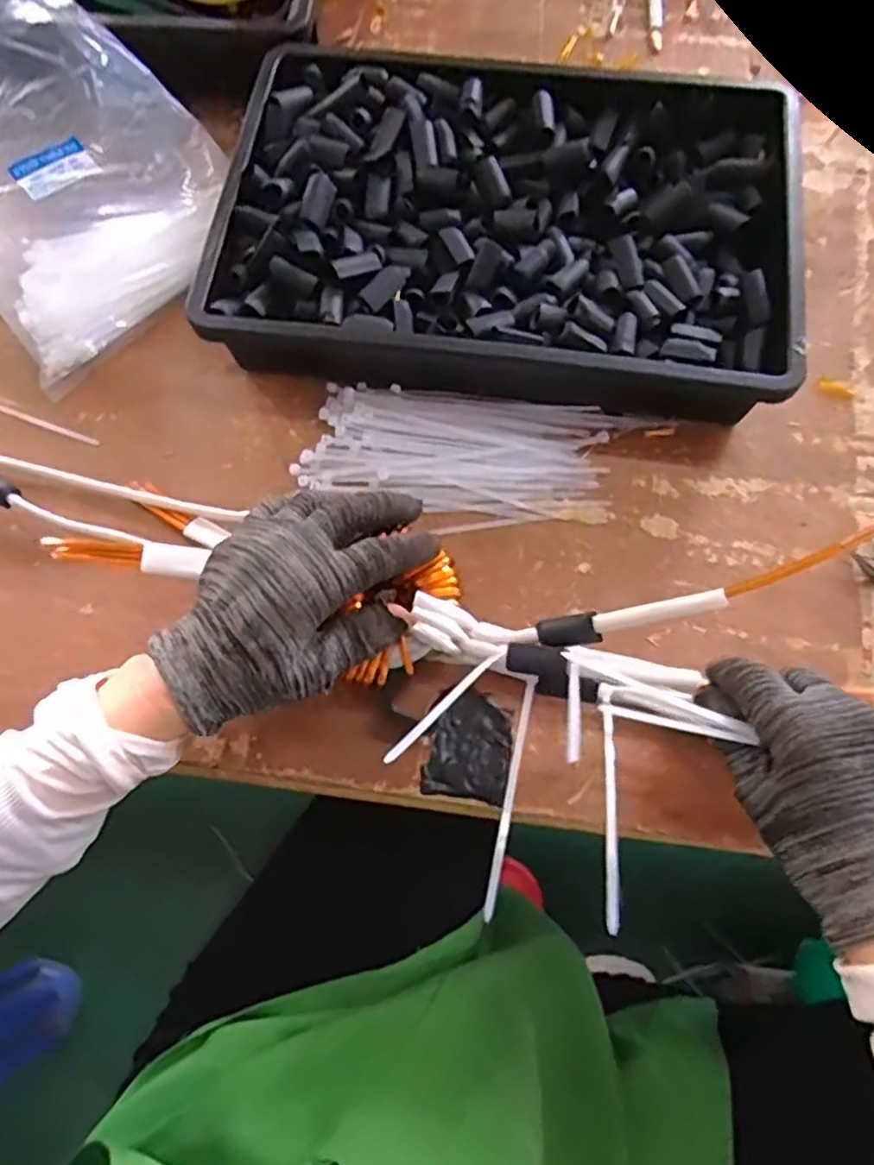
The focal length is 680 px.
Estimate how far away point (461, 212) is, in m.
0.432
